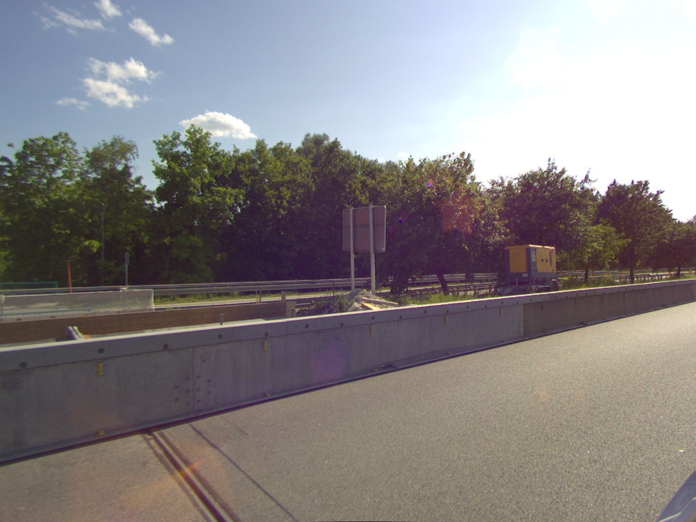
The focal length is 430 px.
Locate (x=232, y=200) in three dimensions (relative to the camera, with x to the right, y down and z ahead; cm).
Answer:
(-752, -383, 2858)

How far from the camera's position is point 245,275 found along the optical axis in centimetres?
3257

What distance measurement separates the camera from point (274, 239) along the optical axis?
3223 cm

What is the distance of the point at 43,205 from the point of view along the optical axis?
2743 cm

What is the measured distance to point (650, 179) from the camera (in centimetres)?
3252

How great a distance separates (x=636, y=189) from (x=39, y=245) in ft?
137

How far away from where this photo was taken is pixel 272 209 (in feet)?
103

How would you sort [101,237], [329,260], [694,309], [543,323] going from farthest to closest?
[329,260] → [101,237] → [694,309] → [543,323]

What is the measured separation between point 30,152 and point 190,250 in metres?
11.2

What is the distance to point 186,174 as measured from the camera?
2758cm

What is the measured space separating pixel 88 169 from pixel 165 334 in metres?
23.4

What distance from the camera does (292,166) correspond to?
35.1 meters

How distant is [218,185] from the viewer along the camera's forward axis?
32705mm

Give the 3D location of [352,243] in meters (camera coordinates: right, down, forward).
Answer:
(0.14, -0.50, 12.92)

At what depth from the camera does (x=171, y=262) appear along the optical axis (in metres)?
29.5

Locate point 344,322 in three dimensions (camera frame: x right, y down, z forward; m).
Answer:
(-0.08, 1.50, 11.10)

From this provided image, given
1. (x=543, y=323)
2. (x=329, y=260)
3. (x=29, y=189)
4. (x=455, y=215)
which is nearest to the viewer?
(x=543, y=323)

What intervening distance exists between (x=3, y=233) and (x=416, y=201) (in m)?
26.3

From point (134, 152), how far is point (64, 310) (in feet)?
71.4

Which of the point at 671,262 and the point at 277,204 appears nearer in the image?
the point at 277,204

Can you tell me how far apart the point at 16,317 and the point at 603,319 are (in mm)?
12598

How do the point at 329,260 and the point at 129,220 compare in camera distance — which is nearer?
the point at 129,220

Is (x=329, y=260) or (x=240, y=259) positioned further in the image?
(x=329, y=260)
